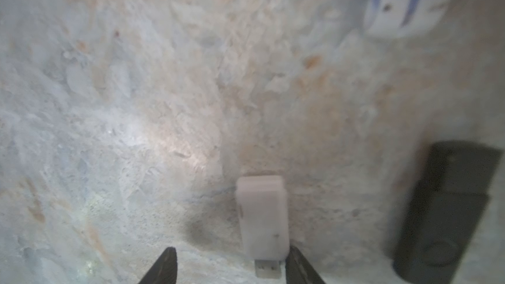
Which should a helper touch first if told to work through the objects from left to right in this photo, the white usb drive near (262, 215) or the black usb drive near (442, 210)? The white usb drive
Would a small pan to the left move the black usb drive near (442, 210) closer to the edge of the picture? Yes
